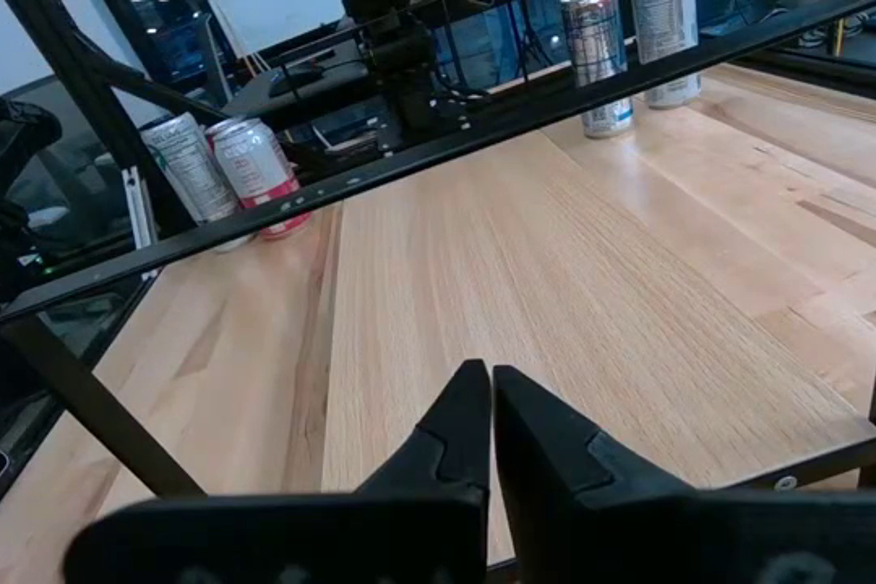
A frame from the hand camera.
To line up with the board at (604, 276), the gripper must shift right.
The z-distance from the camera to the board at (604, 276) is 28.2 cm.
